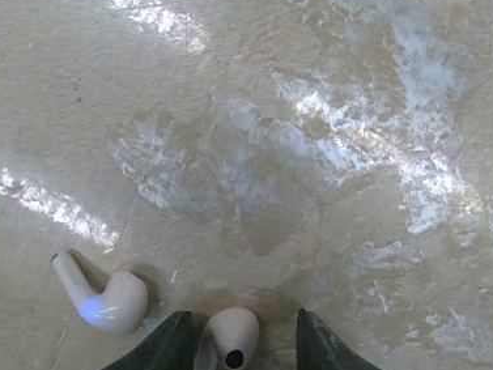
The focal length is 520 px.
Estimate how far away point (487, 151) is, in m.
0.14
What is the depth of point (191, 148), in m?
0.14
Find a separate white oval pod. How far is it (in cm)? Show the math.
Pixel: (114, 311)
Edge pixels: (63, 285), (145, 311)
Span in the image = sqrt((145 - 63)^2 + (311 - 285)^2) = 86 px
Real span ≈ 2.6 cm
Depth = focal length * real span / span in the image = 520 * 2.6 / 86 = 15.7 cm
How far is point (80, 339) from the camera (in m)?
0.16
